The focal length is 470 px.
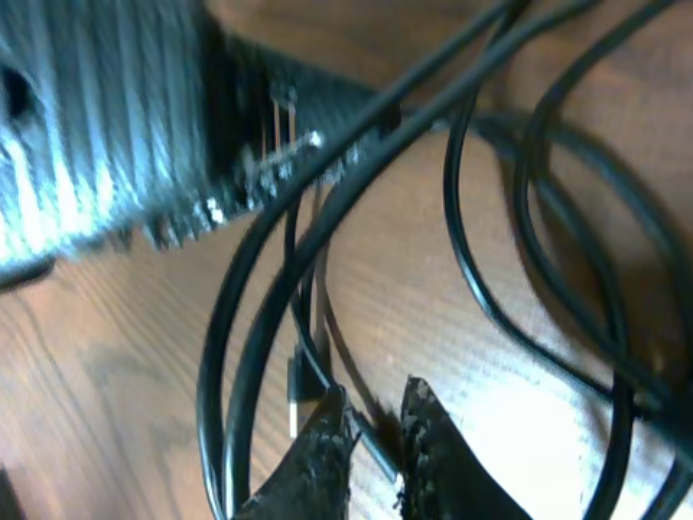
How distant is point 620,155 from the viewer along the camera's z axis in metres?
0.125

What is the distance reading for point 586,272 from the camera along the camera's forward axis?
0.420ft

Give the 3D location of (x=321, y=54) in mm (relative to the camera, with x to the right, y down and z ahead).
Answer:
(-11, -91, 206)

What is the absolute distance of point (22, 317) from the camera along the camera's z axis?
440 millimetres

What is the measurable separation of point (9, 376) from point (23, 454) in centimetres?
8.1

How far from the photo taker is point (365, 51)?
189 mm

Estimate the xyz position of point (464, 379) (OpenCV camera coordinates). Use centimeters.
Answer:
(3.8, 3.8, 15.0)

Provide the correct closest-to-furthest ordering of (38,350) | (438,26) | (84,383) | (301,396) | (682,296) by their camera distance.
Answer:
(682,296) → (438,26) → (301,396) → (84,383) → (38,350)

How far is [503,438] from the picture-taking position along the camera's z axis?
0.459 feet

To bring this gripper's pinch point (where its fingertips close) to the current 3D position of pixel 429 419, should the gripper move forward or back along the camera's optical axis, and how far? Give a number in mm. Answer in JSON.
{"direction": "back", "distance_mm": 19}

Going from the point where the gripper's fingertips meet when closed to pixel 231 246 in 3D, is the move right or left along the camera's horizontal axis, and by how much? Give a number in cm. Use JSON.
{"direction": "left", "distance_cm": 6.1}

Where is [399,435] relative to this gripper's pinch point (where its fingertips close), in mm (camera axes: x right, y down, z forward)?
(15, 27, 69)

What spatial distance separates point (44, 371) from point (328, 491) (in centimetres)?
41.8

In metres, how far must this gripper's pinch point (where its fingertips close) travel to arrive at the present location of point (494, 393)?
0.064

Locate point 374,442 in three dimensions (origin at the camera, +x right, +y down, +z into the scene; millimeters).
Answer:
(10, 66, 169)

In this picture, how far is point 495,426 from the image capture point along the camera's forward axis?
142 mm

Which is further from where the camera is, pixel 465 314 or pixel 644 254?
pixel 465 314

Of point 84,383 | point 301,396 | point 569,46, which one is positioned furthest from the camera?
point 84,383

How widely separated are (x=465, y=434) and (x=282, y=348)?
90 millimetres

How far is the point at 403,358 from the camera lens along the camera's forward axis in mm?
166

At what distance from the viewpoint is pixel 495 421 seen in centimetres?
14.2

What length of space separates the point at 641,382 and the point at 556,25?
0.106m

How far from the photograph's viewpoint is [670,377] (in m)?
0.113

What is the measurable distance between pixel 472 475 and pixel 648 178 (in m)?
0.100

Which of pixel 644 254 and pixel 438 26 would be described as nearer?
pixel 644 254

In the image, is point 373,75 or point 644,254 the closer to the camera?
point 644,254

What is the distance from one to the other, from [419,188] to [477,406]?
76 mm
